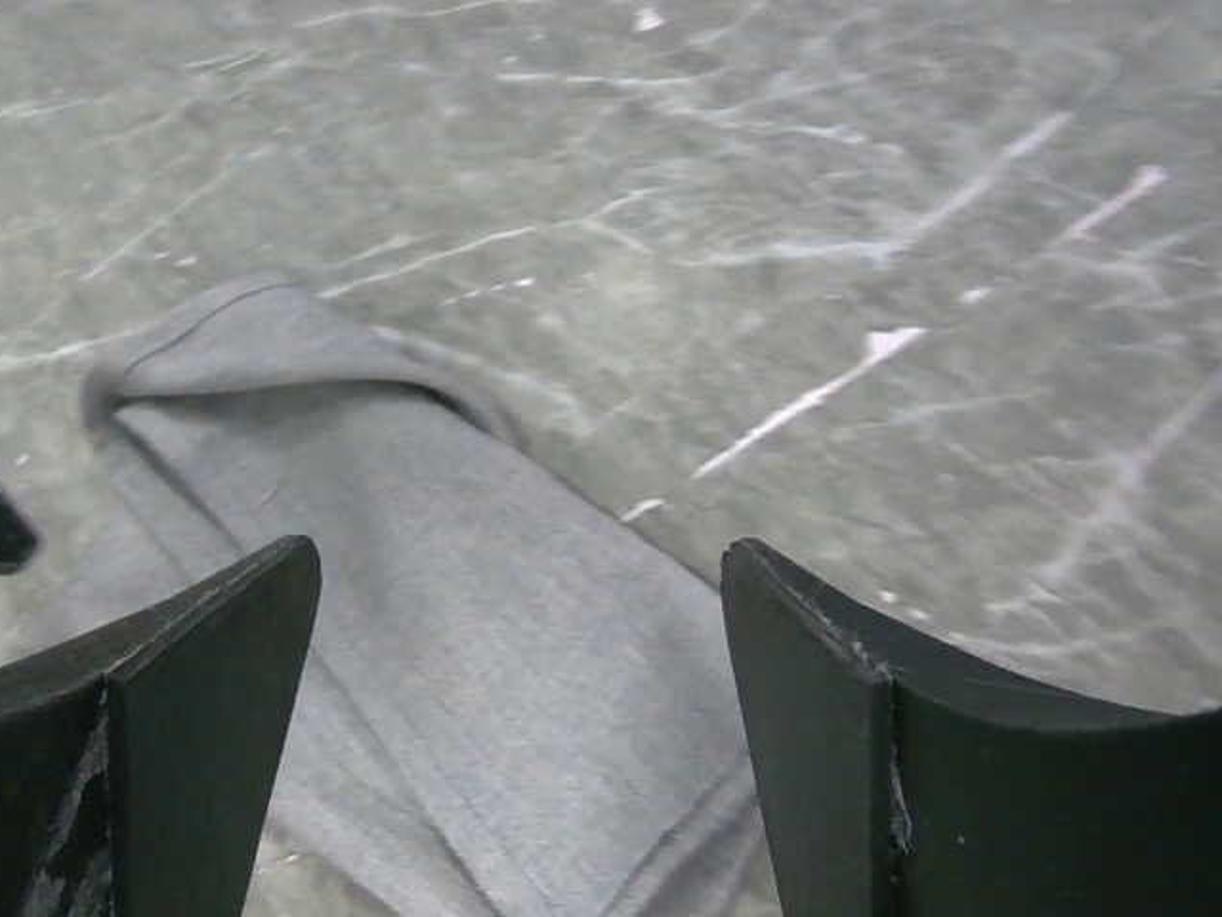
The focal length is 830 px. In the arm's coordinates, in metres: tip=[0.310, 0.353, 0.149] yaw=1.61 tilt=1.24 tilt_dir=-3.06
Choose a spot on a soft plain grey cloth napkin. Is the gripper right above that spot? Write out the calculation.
Soft plain grey cloth napkin: at (516, 772)
Spot straight below the gripper: (583, 651)
Offset right in the picture: about -0.019 m
Offset up in the picture: about -0.035 m
Picture right, in the arm's axes = (cos(yaw), sin(yaw)) = (cos(1.61), sin(1.61)) = (-0.039, 0.999)
Picture up, in the arm's axes = (-sin(yaw), cos(yaw)) = (-0.999, -0.039)
Move = offset right * picture right + offset up * picture up = -0.019 * (-0.039, 0.999) + (-0.035) * (-0.999, -0.039) = (0.036, -0.018) m
Goal = tip + move = (0.310, 0.353) + (0.036, -0.018) = (0.346, 0.335) m
Length of the move = sqrt(0.036^2 + (-0.018)^2) = 0.040 m
Lined up (within 0.02 m)? 0.040 >= 0.02, so no
